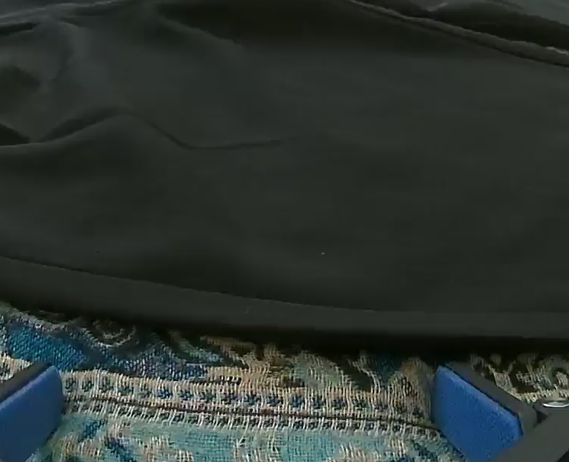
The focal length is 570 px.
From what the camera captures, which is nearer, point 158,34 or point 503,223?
point 503,223

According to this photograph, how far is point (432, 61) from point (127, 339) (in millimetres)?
228

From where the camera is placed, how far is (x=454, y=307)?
0.171 meters

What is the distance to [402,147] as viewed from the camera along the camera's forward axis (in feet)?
0.778

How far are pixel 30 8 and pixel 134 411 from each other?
35.4 cm

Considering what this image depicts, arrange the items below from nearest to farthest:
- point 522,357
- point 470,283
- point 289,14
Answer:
point 522,357
point 470,283
point 289,14

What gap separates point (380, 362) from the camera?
6.21 inches

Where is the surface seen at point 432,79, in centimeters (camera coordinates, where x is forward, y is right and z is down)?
(28.6, 7.8, -8.0)

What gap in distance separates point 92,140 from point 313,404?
0.140 meters

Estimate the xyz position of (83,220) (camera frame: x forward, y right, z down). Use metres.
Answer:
(0.193, -0.071, -0.004)

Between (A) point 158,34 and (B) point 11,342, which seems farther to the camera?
(A) point 158,34

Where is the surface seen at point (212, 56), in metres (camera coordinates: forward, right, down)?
(0.290, -0.037, -0.092)

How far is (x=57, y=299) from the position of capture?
0.167 metres

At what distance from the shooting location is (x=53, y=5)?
369 mm

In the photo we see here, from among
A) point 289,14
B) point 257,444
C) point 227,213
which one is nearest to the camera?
point 257,444

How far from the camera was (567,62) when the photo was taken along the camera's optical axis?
31.1 cm

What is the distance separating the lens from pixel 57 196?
203 millimetres

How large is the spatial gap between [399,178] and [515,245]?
0.176 feet

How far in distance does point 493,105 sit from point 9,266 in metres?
0.231

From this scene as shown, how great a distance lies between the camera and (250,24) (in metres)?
0.306

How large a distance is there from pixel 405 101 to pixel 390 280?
0.391 ft

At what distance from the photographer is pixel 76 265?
0.176m

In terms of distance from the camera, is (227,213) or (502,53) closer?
(227,213)
